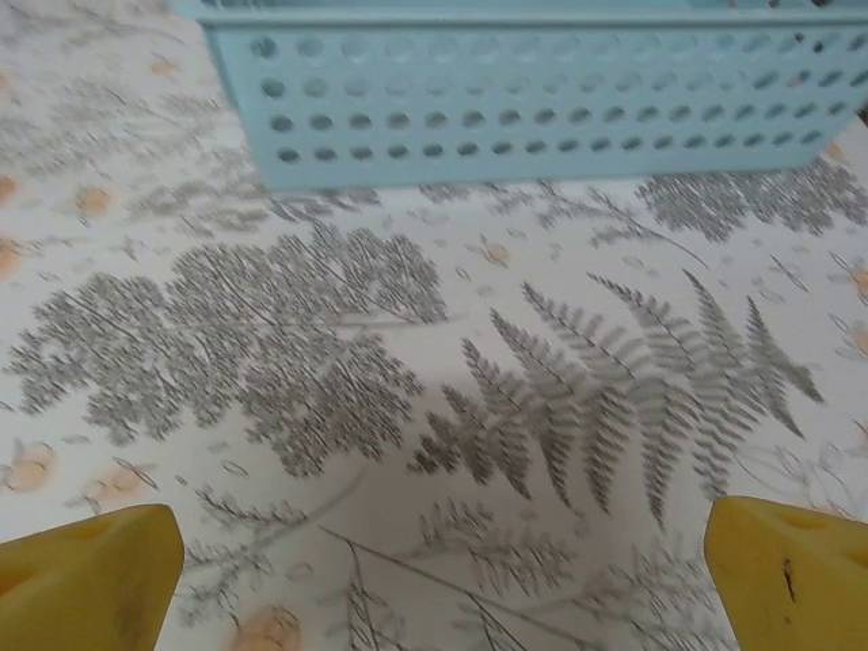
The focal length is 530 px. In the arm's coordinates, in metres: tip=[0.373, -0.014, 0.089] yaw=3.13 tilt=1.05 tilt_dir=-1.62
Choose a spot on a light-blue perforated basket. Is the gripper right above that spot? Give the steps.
Light-blue perforated basket: at (350, 91)
Spot straight below the gripper: (427, 591)
Error right in the image ≈ -0.031 m
Error up in the image ≈ 0.156 m
Image right, in the arm's axes = (cos(yaw), sin(yaw)) = (cos(3.13), sin(3.13)) = (-1.000, 0.012)
Image up, in the arm's axes = (-sin(yaw), cos(yaw)) = (-0.012, -1.000)
Move = error right × image right + error up × image up = -0.031 × (-1.000, 0.012) + 0.156 × (-0.012, -1.000) = (0.029, -0.156) m
Target = tip + move = (0.373, -0.014) + (0.029, -0.156) = (0.402, -0.170) m
Length of the move = √(0.029² + (-0.156)²) = 0.159 m
Lined up (within 0.02 m)? 0.159 ≥ 0.02, so no
